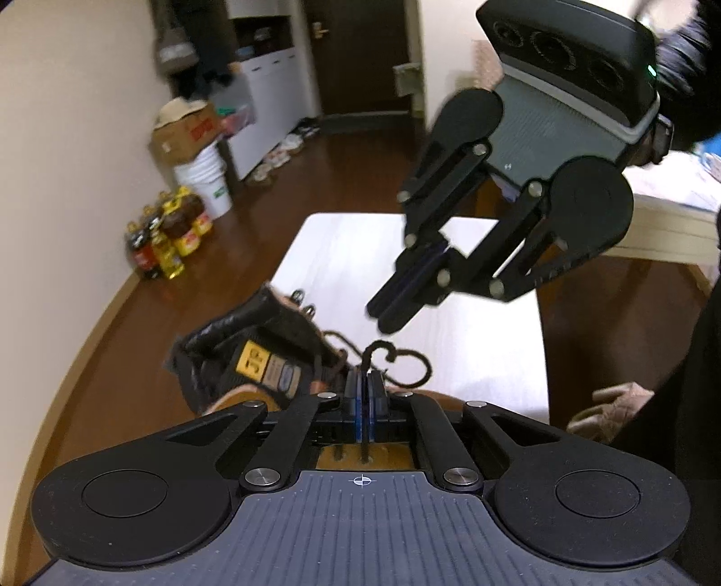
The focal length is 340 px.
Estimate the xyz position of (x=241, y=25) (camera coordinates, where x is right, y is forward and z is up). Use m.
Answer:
(-0.974, 1.967, 2.247)

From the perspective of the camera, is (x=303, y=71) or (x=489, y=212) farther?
(x=303, y=71)

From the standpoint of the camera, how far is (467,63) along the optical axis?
4.846 ft

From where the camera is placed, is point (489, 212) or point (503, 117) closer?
point (503, 117)

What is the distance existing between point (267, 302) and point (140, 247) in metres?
1.709

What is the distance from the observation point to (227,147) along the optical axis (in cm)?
193.8

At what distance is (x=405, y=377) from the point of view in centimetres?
37.7

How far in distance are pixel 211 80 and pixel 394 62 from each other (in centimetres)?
177.2

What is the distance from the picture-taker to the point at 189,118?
1.554 metres

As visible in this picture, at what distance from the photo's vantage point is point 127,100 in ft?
4.364

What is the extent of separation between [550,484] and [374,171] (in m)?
2.282

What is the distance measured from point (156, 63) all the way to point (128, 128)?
1.715 ft

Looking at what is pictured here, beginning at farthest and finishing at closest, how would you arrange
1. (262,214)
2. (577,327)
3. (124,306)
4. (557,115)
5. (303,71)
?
(303,71)
(262,214)
(124,306)
(577,327)
(557,115)

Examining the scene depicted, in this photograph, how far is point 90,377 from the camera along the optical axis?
1.203 m

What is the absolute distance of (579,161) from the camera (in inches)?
4.14

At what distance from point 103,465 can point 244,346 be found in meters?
0.179

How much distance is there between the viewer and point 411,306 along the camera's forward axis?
0.150 metres

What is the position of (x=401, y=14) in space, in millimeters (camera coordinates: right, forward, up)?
(392, 2281, 2626)

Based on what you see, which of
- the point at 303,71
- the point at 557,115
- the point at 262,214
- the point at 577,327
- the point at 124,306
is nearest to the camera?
the point at 557,115

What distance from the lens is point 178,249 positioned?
1653mm

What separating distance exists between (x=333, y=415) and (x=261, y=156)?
2616 millimetres

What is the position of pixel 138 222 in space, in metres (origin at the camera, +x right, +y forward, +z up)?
(-1.286, 1.611, 0.435)
